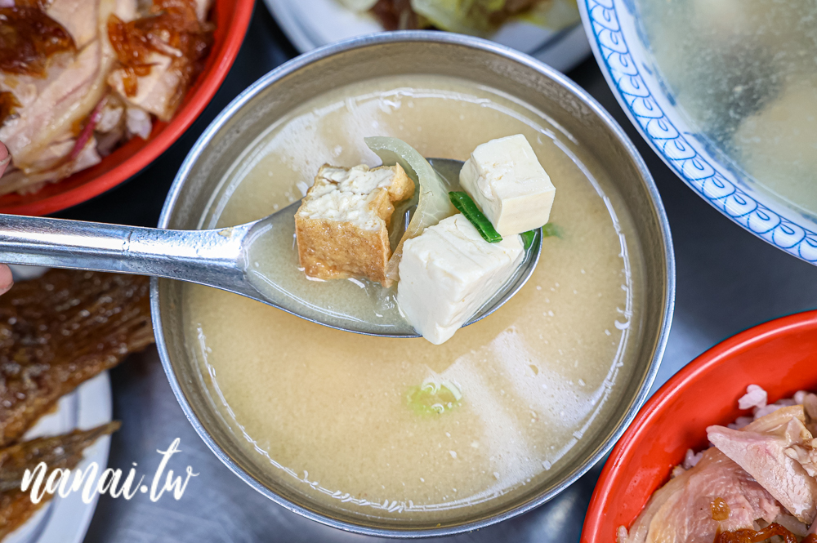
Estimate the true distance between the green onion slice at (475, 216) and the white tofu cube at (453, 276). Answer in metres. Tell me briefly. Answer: That's roughly 0.020 m.
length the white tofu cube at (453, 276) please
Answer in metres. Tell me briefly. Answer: Roughly 0.028 m at its longest.
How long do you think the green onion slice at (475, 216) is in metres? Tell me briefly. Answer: 0.014 m.
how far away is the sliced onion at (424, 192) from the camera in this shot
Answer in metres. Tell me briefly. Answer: Maybe 0.146 m.
